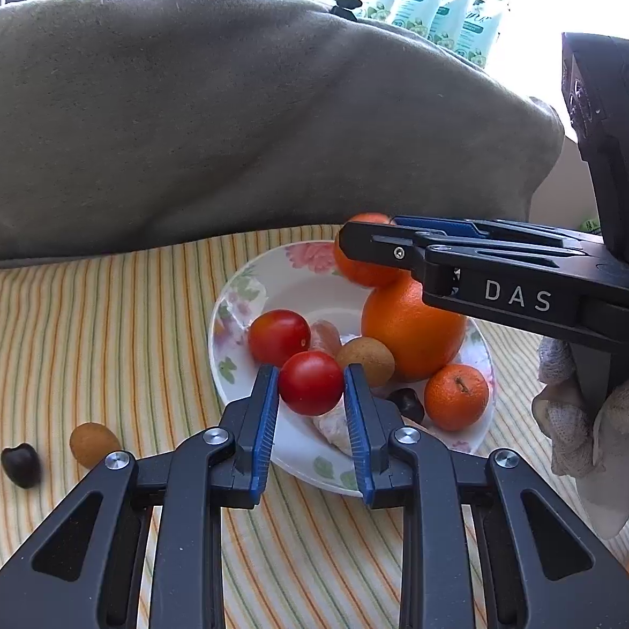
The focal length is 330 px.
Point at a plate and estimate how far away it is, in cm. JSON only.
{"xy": [232, 345], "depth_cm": 16.9}
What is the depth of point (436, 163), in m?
0.287
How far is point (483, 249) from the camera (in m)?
0.094
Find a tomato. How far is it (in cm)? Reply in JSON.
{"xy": [311, 383], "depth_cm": 11.2}
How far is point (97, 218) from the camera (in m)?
0.196
